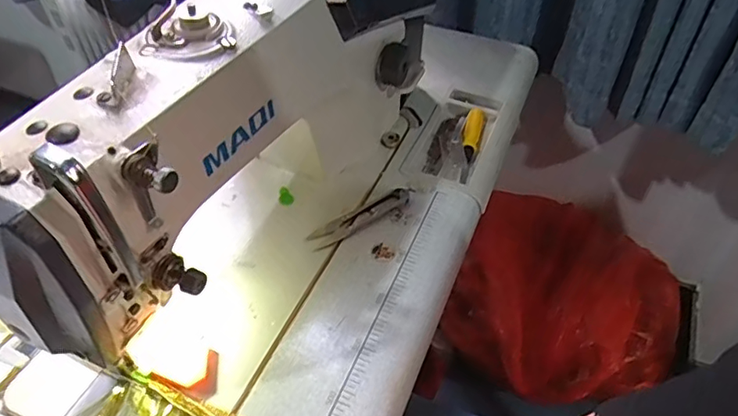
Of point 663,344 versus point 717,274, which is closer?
point 663,344

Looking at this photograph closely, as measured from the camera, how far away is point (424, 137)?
0.657 m

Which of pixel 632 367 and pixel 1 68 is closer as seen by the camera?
pixel 632 367

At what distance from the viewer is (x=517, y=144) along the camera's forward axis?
4.077ft

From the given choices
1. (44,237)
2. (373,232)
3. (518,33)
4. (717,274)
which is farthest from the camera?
(717,274)

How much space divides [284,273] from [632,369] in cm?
89.4

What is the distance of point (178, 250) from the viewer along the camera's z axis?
1.729 ft

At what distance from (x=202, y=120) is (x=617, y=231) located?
113.9cm

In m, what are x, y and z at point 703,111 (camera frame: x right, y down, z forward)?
(0.502, -0.145, 0.800)

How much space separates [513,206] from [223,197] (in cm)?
82.8

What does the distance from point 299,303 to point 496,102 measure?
39.1cm

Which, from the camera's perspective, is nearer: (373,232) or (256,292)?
(256,292)

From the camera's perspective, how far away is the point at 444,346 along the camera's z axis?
46.17 inches

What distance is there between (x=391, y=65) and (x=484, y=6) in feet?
1.433

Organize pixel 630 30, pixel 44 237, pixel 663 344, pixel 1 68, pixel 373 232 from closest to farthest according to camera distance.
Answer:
pixel 44 237 → pixel 373 232 → pixel 630 30 → pixel 663 344 → pixel 1 68

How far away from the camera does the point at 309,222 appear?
1.840 feet

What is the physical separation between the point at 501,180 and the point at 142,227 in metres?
1.170

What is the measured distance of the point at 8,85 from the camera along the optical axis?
1902 millimetres

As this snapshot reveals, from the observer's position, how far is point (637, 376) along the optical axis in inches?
43.42

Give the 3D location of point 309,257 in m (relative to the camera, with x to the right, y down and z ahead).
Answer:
(-0.058, 0.048, 0.521)

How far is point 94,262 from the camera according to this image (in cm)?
30.0

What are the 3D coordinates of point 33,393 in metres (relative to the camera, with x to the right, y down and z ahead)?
(-0.266, 0.147, 0.422)

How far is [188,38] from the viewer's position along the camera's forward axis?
0.358 metres
